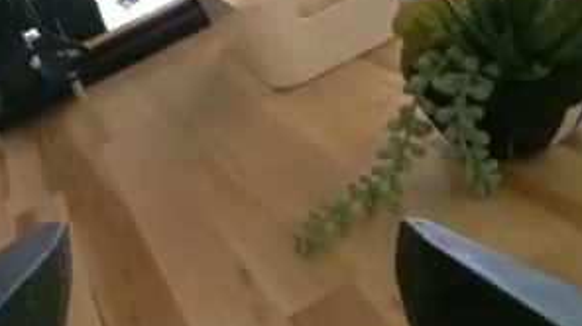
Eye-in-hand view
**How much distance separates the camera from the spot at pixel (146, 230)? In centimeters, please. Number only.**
42.7

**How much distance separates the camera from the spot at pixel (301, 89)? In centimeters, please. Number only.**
53.3

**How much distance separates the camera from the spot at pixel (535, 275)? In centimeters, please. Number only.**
9.0

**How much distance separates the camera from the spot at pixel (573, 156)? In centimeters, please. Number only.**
36.8

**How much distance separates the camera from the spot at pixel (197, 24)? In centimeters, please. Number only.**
74.2

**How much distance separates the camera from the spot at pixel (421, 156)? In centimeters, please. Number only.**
38.0

